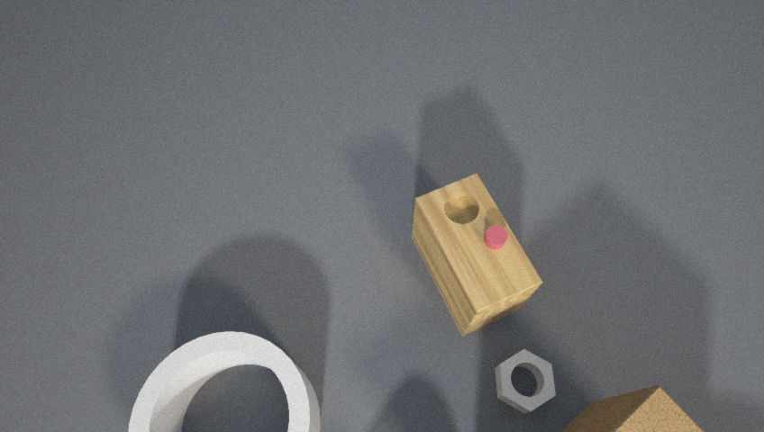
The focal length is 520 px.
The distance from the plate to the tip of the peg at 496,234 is 8 mm.
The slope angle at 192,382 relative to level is 90 deg.
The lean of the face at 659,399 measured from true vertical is 90 deg.
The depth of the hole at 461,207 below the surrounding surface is 8 mm.
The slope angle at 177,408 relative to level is 90 deg.
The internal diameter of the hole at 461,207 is 21 mm.
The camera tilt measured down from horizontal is 65 deg.
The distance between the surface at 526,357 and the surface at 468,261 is 78 mm.
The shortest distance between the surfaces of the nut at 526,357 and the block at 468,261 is 25 mm.
